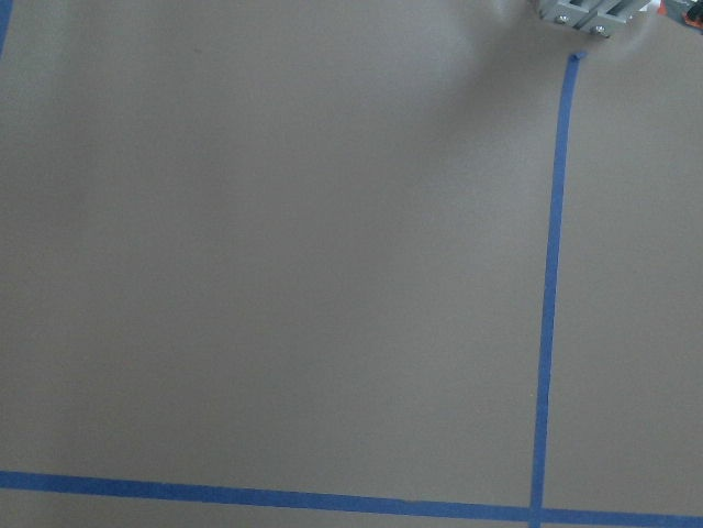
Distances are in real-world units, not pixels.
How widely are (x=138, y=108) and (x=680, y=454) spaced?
46.7 centimetres

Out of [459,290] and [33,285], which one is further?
[459,290]

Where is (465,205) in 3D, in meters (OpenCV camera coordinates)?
(0.083, -0.045, 0.373)

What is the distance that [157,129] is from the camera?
1.092 ft

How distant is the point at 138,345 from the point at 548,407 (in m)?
0.286

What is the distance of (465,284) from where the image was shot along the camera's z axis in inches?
14.48

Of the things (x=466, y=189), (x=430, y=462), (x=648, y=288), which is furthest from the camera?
(x=648, y=288)

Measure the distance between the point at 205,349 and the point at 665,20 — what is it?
0.453 meters

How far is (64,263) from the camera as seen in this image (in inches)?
12.34

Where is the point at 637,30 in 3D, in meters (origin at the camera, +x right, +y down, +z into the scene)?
(0.236, -0.195, 0.420)

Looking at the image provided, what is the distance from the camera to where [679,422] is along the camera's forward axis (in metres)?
0.394

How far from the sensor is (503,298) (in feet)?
1.224

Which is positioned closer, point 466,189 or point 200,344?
point 200,344

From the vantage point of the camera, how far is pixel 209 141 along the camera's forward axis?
339 mm

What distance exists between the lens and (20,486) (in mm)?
297

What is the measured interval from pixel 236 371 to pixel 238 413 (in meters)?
0.026

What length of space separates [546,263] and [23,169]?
0.359 metres

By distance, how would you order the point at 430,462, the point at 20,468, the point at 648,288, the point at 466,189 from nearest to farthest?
the point at 20,468 < the point at 430,462 < the point at 466,189 < the point at 648,288

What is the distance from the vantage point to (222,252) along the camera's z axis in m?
0.334

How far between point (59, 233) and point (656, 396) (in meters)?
0.438

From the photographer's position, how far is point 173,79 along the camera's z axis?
1.108 feet

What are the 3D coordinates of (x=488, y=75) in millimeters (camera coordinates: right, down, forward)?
(103, -145, 387)

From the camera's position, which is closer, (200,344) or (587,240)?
(200,344)
